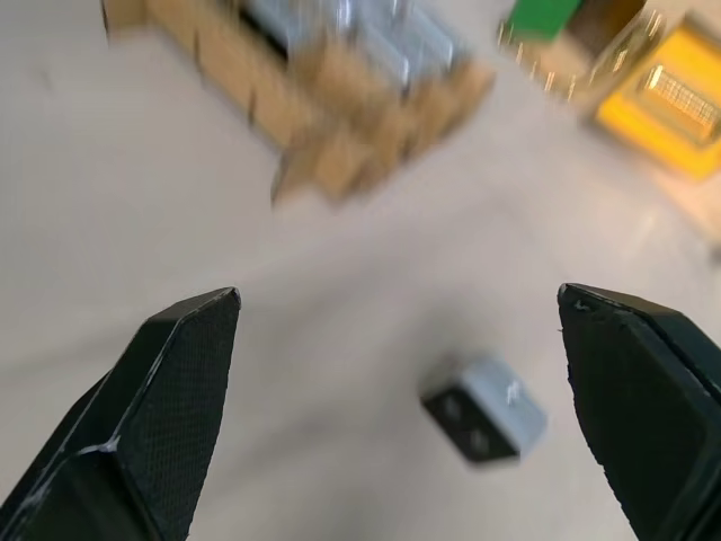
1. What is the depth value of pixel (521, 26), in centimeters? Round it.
approx. 36 centimeters
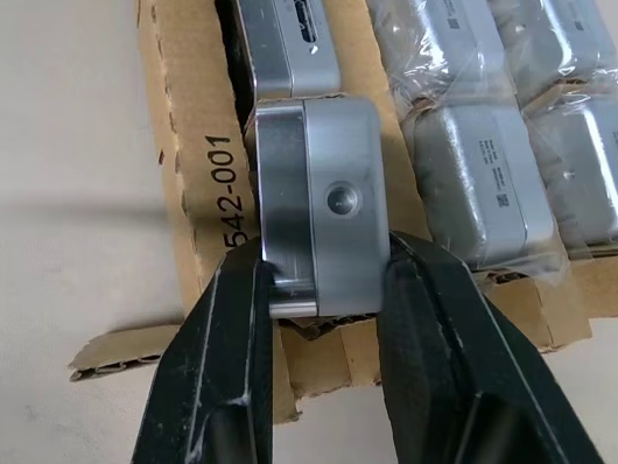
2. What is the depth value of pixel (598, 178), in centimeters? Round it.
approx. 12 centimeters
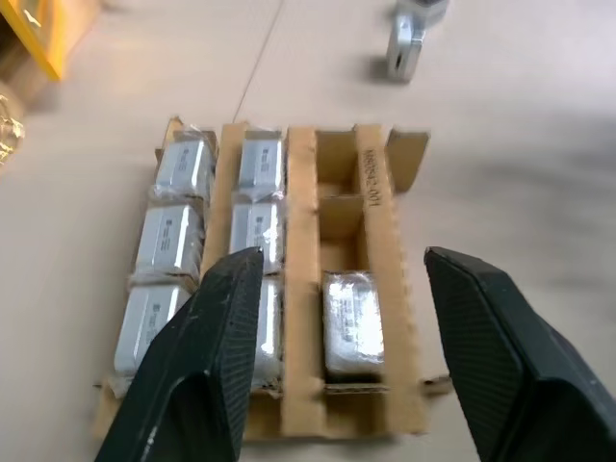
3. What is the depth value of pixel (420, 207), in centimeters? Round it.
approx. 26 centimeters
